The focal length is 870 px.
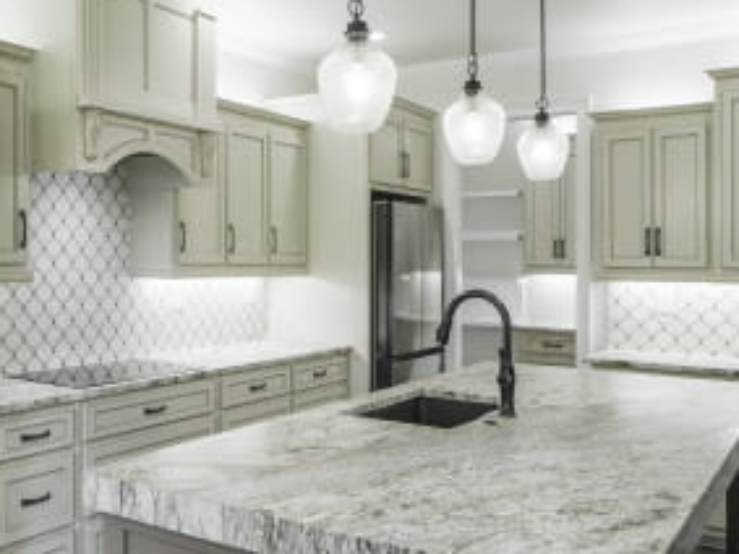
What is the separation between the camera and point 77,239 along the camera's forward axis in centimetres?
394

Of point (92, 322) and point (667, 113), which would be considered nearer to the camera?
point (92, 322)

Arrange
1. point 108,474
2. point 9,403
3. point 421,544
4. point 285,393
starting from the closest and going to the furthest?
point 421,544, point 108,474, point 9,403, point 285,393

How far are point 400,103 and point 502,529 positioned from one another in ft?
13.2

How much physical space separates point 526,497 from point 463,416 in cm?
112

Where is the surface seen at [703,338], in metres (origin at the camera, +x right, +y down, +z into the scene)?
(1.85, 0.35, 5.31)

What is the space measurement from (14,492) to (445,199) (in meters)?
3.51

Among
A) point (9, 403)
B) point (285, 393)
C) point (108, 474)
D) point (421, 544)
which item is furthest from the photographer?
point (285, 393)

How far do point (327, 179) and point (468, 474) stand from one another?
334 cm

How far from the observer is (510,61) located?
578 centimetres

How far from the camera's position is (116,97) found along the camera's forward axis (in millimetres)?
3470

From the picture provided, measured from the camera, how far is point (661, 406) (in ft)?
9.56

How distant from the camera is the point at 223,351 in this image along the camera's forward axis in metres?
4.88

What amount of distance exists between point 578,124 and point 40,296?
3.22 m

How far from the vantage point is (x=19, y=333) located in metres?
3.63

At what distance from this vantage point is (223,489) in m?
1.70

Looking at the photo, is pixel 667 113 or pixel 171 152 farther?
pixel 667 113

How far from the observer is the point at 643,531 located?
62.0 inches

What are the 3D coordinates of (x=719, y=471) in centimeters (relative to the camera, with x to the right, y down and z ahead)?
(76, 44, 209)

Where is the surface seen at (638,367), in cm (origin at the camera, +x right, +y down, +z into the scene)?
(136, 47, 481)

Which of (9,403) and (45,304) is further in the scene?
(45,304)

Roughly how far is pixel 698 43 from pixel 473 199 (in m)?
1.52

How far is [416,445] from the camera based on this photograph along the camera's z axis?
2211 mm
